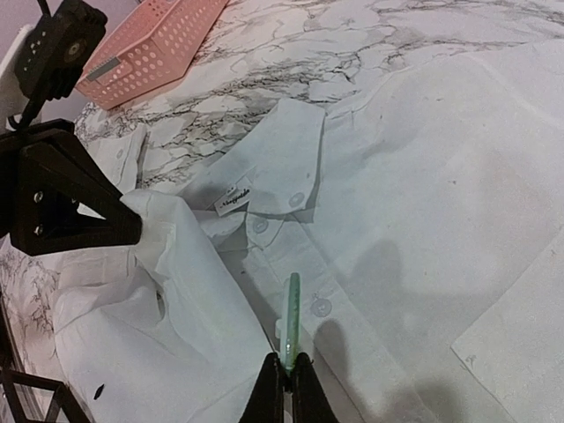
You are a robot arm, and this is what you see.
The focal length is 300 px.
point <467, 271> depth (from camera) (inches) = 5.4
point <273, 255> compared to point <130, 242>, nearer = point <130, 242>
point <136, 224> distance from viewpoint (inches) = 5.9
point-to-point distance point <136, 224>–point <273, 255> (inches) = 3.4
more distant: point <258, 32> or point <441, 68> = point <258, 32>
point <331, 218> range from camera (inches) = 7.3
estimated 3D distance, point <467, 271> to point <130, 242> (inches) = 7.3
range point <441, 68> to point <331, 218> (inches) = 6.4
